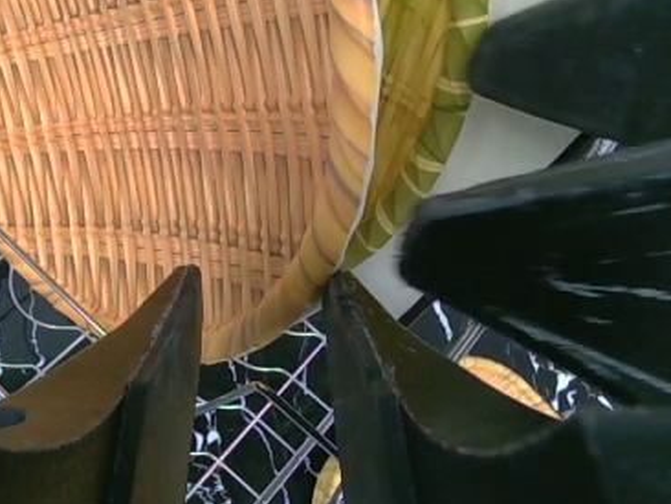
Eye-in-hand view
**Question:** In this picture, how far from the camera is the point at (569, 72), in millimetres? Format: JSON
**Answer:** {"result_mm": 134}

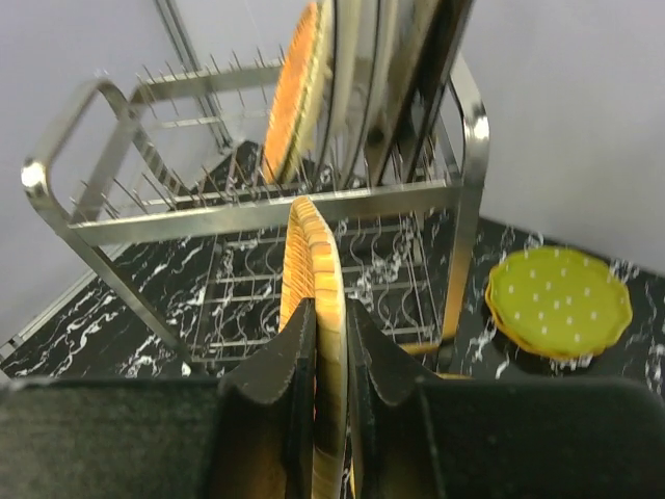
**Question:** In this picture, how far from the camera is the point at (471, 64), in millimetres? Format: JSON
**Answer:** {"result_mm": 586}

